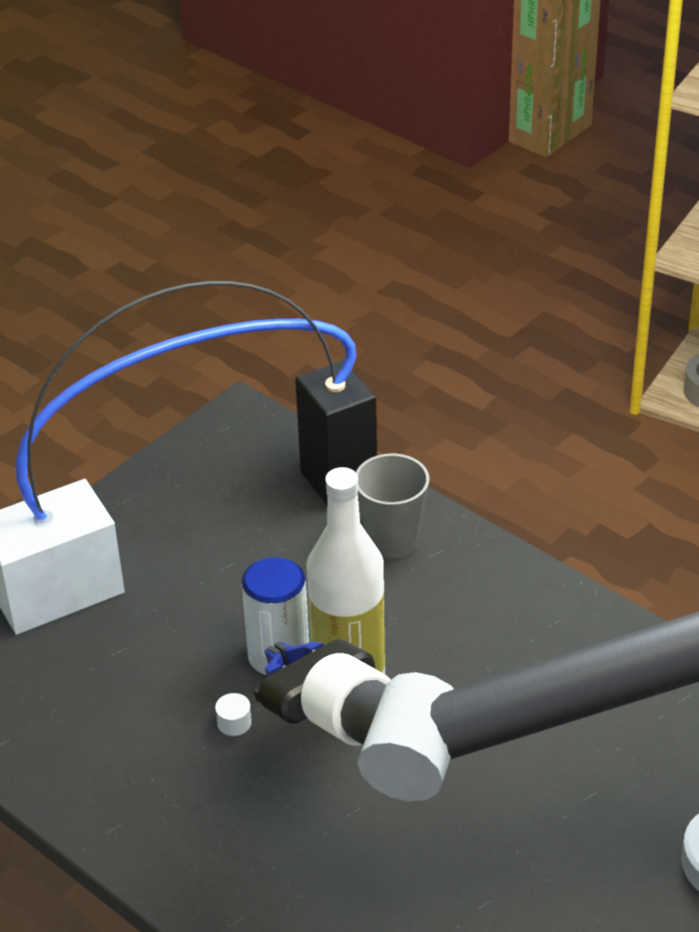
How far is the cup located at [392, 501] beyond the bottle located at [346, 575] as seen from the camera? 0.32 m
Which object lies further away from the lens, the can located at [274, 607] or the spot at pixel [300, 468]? the spot at pixel [300, 468]
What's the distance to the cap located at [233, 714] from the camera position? 1.96 m
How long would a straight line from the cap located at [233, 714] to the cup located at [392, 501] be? 0.35 m
